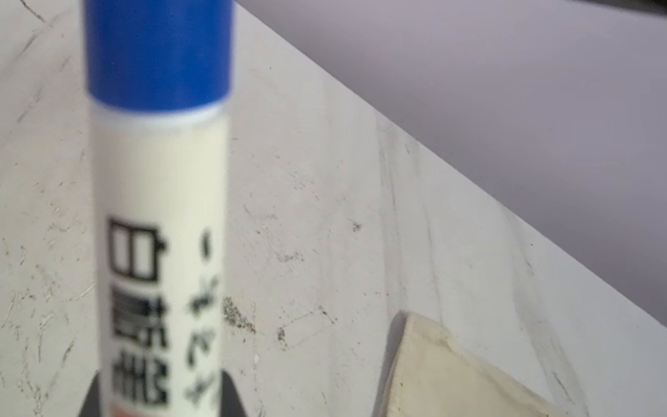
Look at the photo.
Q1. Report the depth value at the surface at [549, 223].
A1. About 673 mm.

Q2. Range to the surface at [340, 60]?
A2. Its depth is about 676 mm.

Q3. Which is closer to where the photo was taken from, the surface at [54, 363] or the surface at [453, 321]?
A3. The surface at [54, 363] is nearer.

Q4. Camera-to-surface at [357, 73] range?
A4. The depth is 674 mm.

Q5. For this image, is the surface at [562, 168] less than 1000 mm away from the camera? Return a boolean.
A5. True

